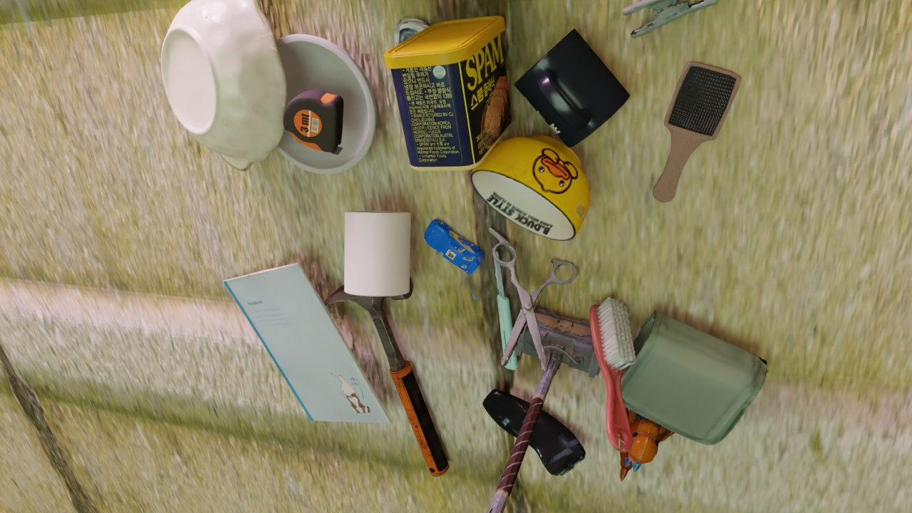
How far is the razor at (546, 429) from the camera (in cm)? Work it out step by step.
Edges: (493, 389), (575, 466)
True size across the line of sight ≈ 13.9 cm
Size in the image = √((575 - 493)² + (466 - 389)²) = 112 px
Focal length ≈ 650 px
Depth = focal length × true size / size in the image = 650 × 13.9 / 112 = 80.7 cm
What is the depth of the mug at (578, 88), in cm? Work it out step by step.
Edges: (543, 55), (602, 124)
True size across the line of sight ≈ 8.0 cm
Size in the image = √((602 - 543)² + (124 - 55)²) = 91 px
Depth = focal length × true size / size in the image = 650 × 8.0 / 91 = 57.1 cm
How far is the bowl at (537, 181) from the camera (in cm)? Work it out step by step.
Edges: (473, 187), (589, 187)
True size across the line of sight ≈ 11.3 cm
Size in the image = 589 - 473 = 116 px
Depth = focal length × true size / size in the image = 650 × 11.3 / 116 = 63.3 cm
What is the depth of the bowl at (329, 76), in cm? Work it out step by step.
Edges: (326, 39), (326, 173)
True size across the line of sight ≈ 14.5 cm
Size in the image = 173 - 39 = 134 px
Depth = focal length × true size / size in the image = 650 × 14.5 / 134 = 70.3 cm
